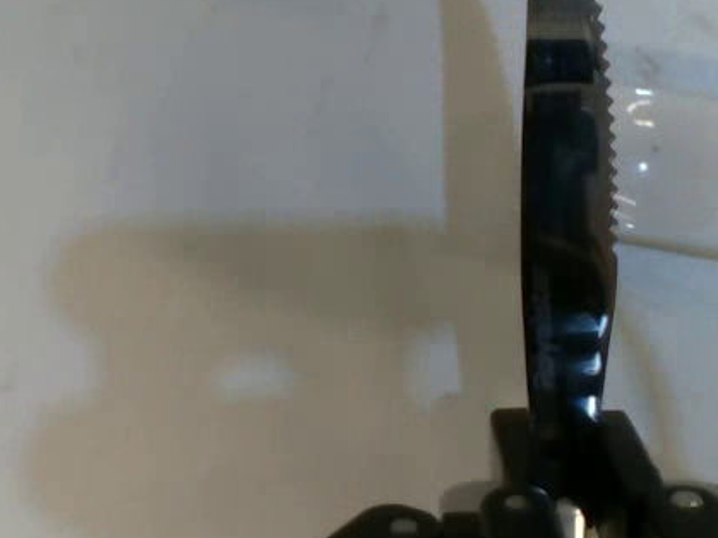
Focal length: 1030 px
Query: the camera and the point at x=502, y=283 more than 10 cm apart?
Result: Yes.
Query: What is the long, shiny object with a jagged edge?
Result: A serrated knife
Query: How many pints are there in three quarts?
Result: There are six pints in three quarts.
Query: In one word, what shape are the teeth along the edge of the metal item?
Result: Triangular
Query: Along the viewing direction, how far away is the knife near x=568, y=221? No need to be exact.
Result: 17 cm.
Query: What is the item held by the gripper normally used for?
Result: Cutting food
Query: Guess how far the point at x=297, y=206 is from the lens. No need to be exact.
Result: 24 cm.
